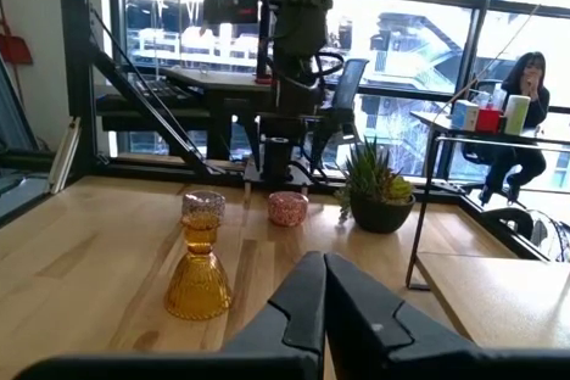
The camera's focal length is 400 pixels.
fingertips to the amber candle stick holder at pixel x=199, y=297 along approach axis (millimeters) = 230
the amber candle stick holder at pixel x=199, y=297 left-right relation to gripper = left
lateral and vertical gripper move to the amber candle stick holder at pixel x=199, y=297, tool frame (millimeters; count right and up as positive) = (-99, -168)
